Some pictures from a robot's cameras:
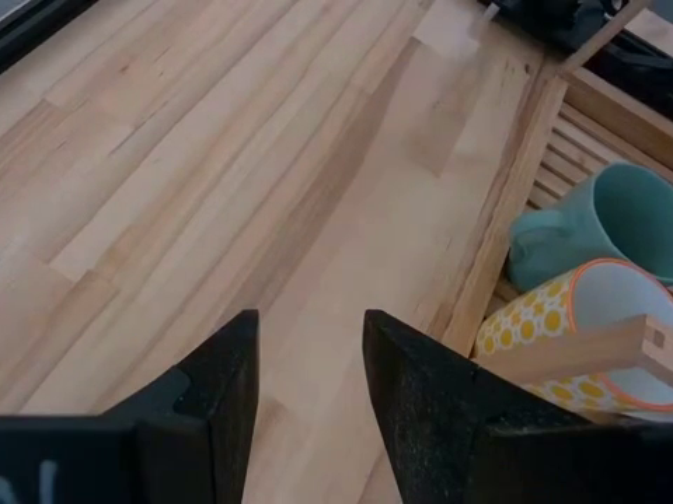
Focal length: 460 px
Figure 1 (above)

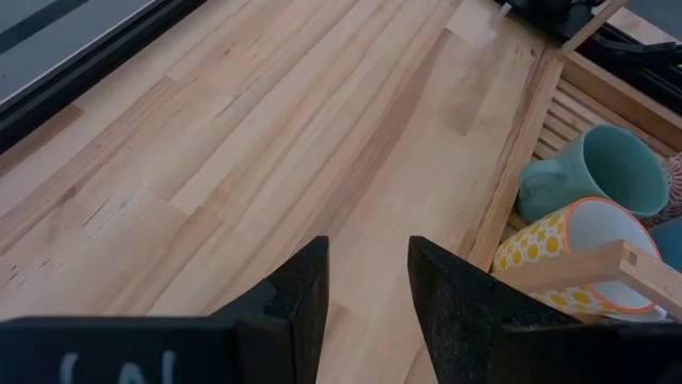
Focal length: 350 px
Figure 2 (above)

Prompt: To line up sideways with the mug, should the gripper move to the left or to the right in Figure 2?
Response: right

